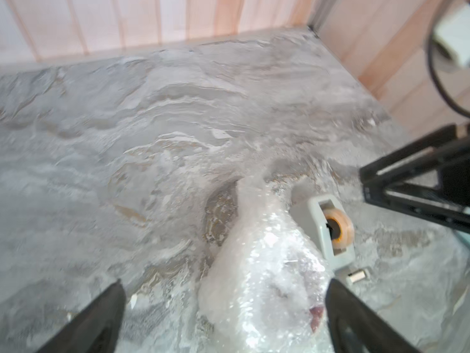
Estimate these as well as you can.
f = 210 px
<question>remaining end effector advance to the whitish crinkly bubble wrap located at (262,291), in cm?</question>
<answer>About 5.9 cm along the axis.</answer>
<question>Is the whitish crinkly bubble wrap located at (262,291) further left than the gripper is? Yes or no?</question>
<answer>no</answer>
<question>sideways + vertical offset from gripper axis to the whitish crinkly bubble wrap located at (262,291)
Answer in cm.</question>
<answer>It's 3.3 cm right and 8.8 cm down in the gripper's frame.</answer>
